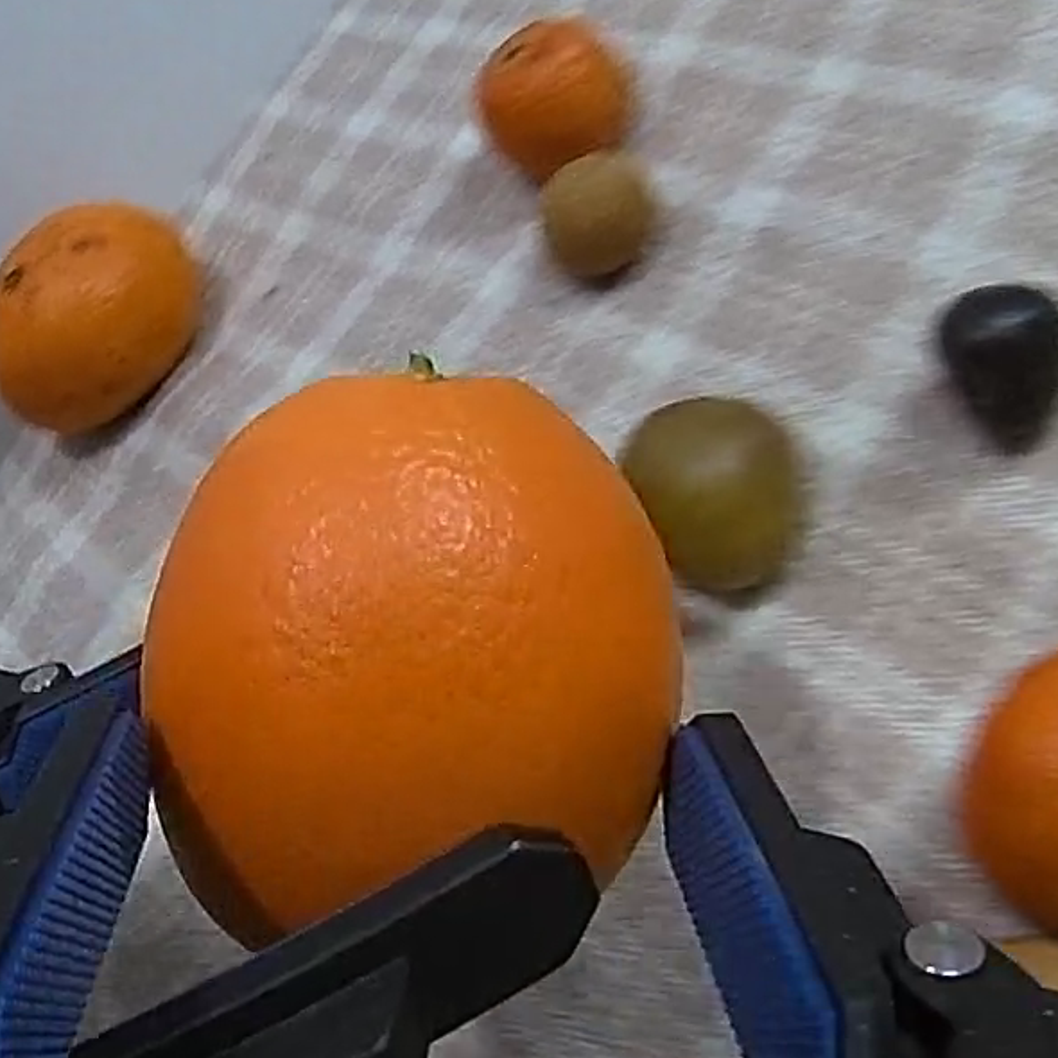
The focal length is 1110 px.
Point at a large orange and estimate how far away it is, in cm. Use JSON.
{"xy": [409, 623], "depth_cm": 10.4}
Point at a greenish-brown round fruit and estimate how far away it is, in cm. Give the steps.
Location: (719, 477)
Edge pixels: (680, 402), (772, 581)
Apparent size = sqrt((772 - 680)^2 + (581 - 402)^2) = 201 px
Real size ≈ 3.4 cm
Distance from the camera = focal length * real size / apparent size = 1110 * 3.4 / 201 = 18.8 cm
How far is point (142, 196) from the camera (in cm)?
38.3
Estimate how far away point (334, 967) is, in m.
0.09
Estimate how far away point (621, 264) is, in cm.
23.8
